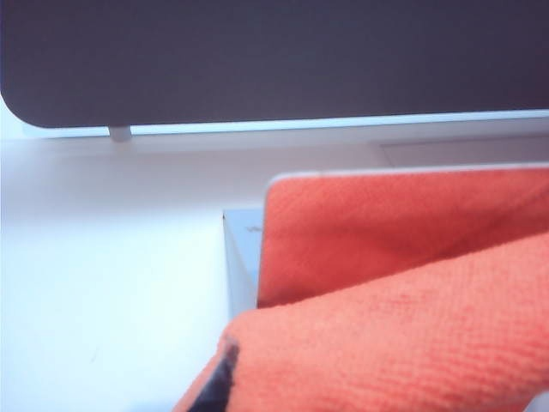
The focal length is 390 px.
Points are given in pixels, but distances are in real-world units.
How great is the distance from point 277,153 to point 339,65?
0.403 feet

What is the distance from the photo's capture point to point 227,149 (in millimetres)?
473

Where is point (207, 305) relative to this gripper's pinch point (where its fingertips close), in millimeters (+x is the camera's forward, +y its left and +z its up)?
(235, 54, -45)

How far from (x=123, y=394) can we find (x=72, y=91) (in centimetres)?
29.9

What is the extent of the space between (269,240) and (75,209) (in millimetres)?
334

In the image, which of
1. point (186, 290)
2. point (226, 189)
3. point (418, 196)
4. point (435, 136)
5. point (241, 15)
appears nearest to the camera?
point (418, 196)

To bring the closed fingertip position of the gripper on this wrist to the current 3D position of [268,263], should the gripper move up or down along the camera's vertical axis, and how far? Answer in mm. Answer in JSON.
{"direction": "up", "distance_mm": 20}

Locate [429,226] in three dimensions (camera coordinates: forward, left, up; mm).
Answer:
(119, -45, -6)

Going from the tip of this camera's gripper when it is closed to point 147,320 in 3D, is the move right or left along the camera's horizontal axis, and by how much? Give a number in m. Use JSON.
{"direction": "left", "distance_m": 0.099}

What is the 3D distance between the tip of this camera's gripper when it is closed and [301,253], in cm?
3.8

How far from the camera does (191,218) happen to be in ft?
1.289

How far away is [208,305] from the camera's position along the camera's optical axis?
1.080ft

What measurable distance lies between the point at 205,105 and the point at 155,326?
25.1cm

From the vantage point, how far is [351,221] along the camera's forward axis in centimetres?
11.6

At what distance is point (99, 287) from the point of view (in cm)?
33.1

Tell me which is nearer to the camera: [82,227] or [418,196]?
[418,196]

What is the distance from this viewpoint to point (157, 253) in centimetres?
36.0

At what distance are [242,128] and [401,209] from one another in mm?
404

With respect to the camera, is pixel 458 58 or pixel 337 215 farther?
pixel 458 58

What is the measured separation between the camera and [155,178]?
0.427 meters

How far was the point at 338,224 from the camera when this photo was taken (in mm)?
116

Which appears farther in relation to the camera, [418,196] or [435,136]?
[435,136]

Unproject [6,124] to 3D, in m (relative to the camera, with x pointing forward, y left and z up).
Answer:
(0.461, 0.325, 0.097)

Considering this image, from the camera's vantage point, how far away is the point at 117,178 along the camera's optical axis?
420 mm

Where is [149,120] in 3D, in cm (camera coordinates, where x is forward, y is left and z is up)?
(44.8, 15.1, 9.9)

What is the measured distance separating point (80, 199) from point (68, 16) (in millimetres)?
170

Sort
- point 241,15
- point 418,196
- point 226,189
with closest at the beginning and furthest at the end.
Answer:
point 418,196 → point 241,15 → point 226,189
